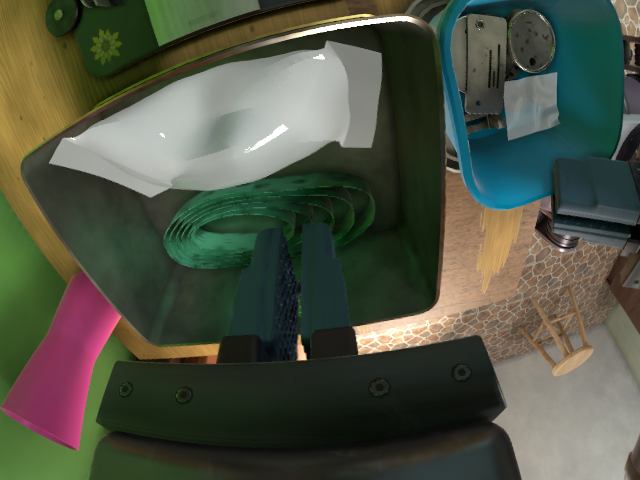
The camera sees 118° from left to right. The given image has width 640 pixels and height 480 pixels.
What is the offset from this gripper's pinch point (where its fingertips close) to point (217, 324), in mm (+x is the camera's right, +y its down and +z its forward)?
(-61, 48, 66)

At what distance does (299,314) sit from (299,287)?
2.6 cm

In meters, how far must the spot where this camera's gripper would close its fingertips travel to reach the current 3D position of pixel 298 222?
0.102

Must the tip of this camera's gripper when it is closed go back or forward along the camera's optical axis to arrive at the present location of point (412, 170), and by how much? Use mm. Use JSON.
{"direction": "forward", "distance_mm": 36}

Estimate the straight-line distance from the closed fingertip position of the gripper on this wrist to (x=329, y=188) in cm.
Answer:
8.3

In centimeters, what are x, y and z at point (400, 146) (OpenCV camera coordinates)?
(5.0, -5.9, 18.4)

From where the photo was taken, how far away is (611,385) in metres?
1.494

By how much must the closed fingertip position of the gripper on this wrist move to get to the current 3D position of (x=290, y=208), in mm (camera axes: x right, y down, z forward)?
(-11, -29, 70)

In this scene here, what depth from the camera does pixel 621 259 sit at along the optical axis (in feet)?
4.432

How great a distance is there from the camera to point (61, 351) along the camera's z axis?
0.191m

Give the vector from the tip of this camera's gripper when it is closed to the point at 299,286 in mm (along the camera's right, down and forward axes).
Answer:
(-1, 12, 5)

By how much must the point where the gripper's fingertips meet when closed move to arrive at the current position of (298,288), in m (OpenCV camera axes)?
(-0.001, 0.013, 0.005)

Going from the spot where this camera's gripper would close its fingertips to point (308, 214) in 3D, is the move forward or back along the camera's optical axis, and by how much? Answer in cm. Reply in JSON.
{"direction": "forward", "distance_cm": 7.4}

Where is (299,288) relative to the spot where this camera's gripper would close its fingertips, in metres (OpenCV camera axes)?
(-0.001, 0.013, 0.005)

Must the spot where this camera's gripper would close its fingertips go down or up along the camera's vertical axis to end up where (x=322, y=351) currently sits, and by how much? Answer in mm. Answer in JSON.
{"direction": "down", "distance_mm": 18}

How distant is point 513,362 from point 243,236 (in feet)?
8.447

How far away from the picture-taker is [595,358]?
172.4 centimetres

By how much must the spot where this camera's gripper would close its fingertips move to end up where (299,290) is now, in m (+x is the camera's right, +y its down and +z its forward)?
(-0.001, 0.013, 0.005)

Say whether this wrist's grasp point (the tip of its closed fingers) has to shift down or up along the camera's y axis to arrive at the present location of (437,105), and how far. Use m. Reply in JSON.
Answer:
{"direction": "up", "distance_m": 0.058}
